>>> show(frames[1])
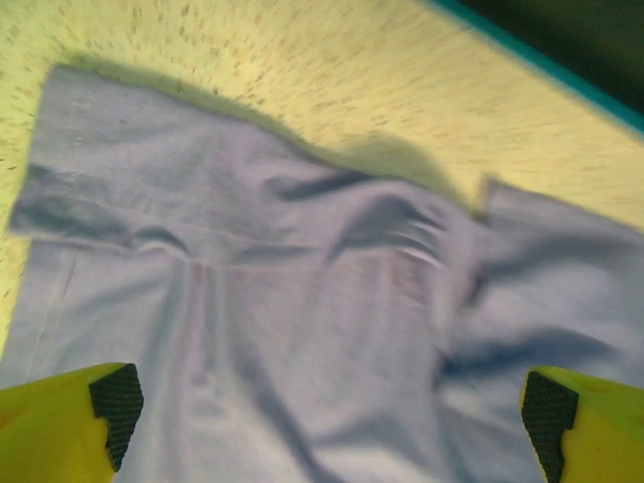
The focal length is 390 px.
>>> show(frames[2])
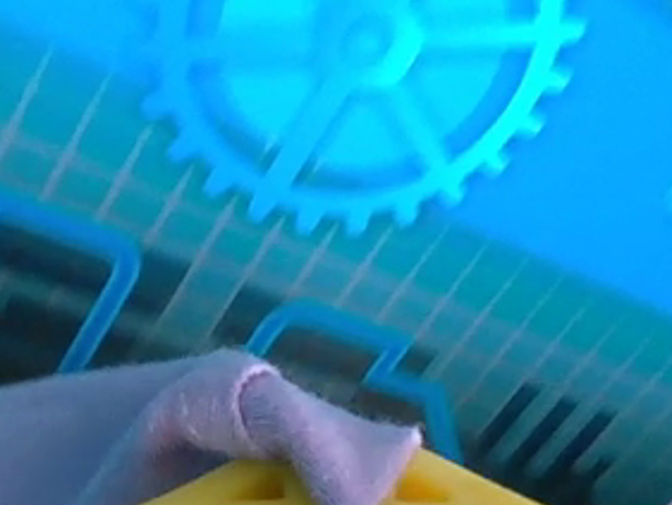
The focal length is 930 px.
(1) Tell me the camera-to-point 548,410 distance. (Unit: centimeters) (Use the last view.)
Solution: Approximately 80.7 cm.
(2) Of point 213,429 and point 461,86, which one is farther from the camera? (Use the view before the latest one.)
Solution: Point 461,86.
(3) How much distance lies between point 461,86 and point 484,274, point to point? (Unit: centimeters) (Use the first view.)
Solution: Approximately 13.0 cm.
